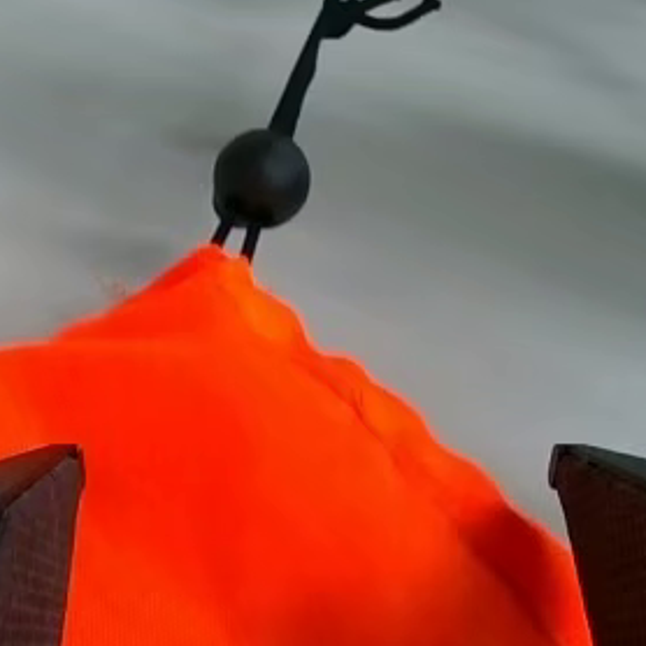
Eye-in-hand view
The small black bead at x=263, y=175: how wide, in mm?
15 mm
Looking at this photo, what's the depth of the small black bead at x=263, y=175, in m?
0.138 m
